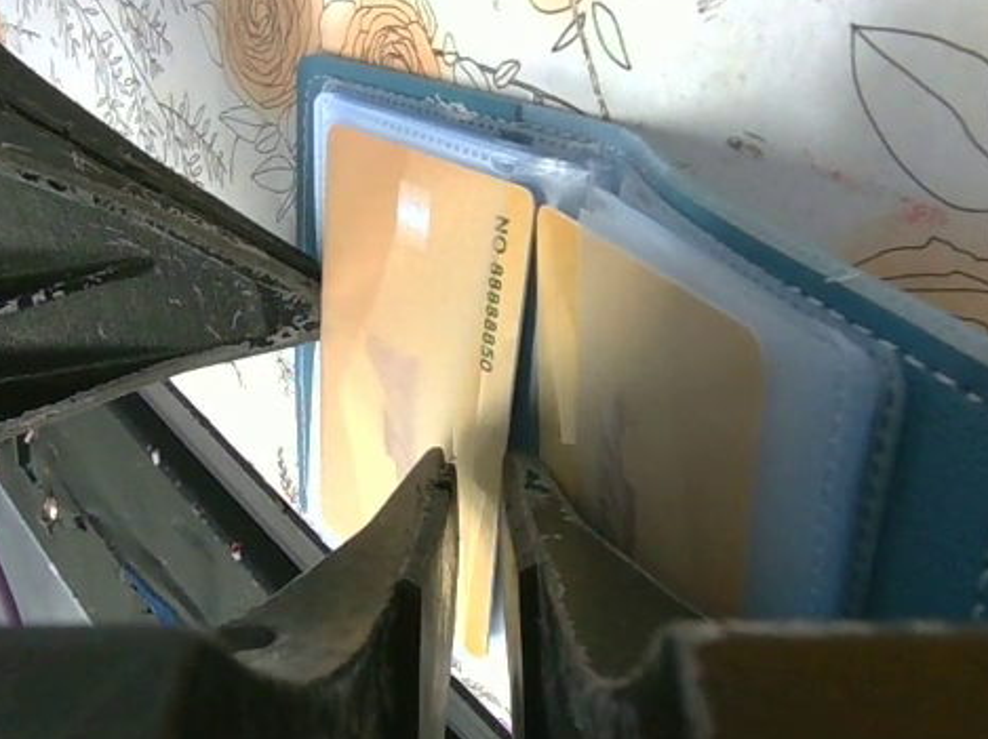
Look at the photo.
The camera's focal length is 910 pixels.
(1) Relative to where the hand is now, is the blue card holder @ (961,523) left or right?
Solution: right
